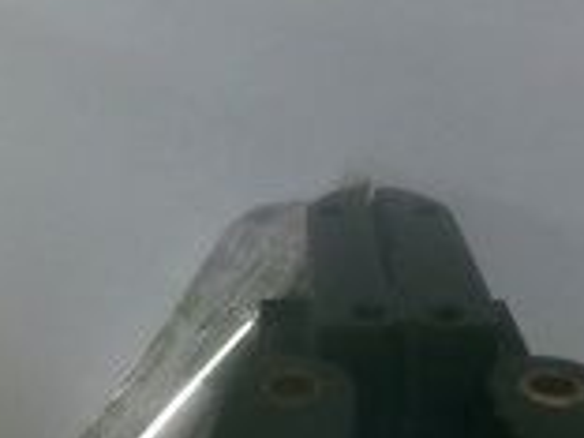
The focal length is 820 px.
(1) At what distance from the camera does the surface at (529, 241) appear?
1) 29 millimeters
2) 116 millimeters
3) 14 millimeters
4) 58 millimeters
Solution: 2
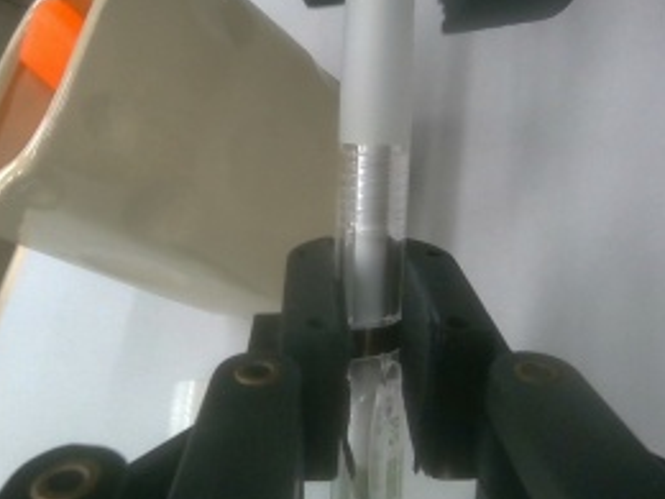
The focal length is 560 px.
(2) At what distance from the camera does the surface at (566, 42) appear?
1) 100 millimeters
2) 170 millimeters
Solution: 2
